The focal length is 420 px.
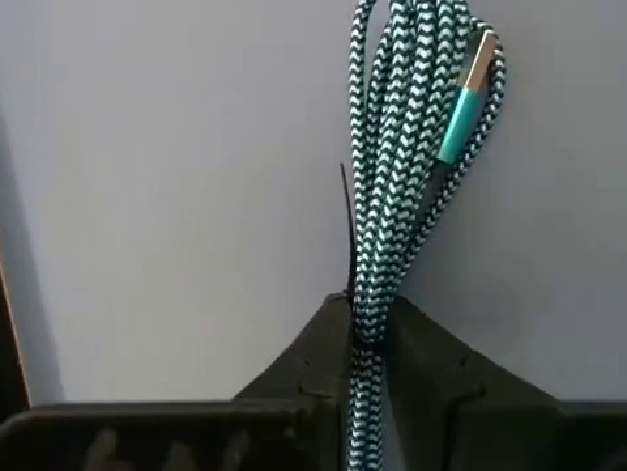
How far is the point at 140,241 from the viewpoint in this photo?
124 mm

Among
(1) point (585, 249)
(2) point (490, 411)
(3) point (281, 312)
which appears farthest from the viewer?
(3) point (281, 312)

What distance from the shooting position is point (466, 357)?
70 millimetres

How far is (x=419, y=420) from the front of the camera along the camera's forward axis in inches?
2.97

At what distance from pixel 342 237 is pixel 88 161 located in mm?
80

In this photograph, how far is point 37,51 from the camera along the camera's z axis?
0.13 metres

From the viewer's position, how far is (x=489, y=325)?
0.10 metres

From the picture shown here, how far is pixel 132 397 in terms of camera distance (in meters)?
0.13

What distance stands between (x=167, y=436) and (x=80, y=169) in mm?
114

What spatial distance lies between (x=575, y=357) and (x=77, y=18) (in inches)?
6.25

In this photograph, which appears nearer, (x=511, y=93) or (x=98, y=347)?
(x=511, y=93)

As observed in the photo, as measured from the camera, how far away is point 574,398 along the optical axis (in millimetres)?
94

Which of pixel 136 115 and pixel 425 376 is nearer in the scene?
pixel 425 376

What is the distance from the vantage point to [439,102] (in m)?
0.09

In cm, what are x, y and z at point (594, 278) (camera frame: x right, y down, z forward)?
(6.2, 0.9, 9.0)

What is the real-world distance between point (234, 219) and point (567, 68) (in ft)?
0.28

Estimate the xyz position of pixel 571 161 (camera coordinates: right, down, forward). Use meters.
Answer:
(0.056, -0.016, 0.089)
